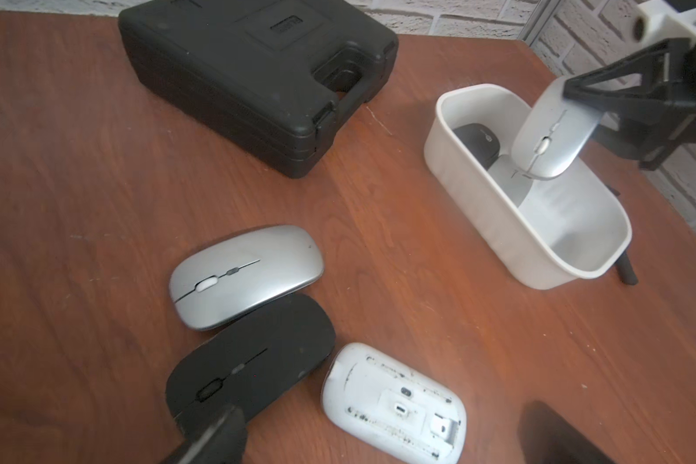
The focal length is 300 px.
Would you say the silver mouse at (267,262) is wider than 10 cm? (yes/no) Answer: no
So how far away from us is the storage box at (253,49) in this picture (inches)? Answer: 10.9 in
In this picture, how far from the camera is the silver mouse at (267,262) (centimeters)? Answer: 23.0 cm
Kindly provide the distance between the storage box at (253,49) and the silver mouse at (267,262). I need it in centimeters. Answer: 19.2 cm
